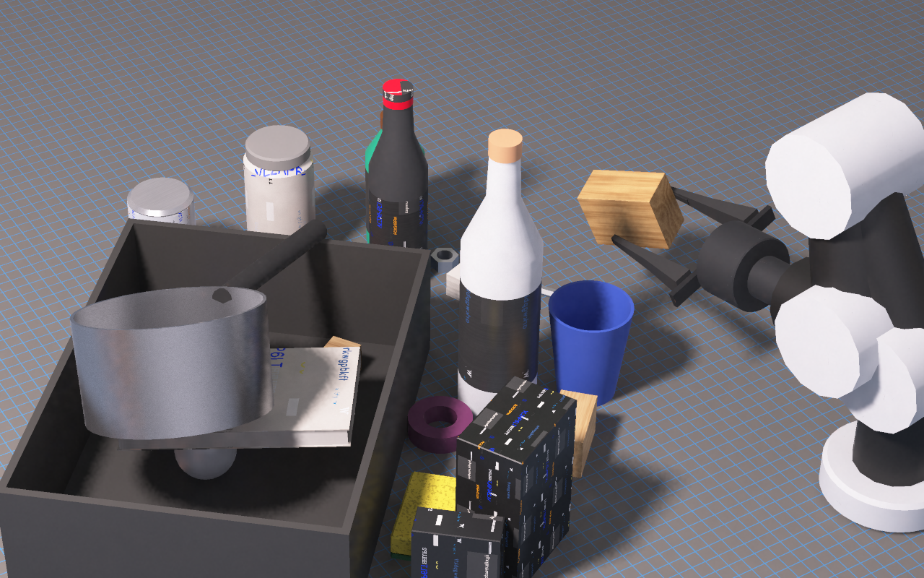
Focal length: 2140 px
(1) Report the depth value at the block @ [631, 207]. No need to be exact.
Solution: I'd say 2.1 meters.
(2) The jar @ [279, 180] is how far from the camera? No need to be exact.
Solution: Roughly 2.1 meters.
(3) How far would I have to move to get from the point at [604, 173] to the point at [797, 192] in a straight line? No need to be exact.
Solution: Around 0.3 meters.
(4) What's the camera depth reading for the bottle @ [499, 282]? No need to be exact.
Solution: Somewhere near 1.9 meters.
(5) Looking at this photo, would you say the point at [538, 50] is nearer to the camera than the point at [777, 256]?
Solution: No
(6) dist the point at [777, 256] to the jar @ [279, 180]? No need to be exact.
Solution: It comes to 0.5 meters.
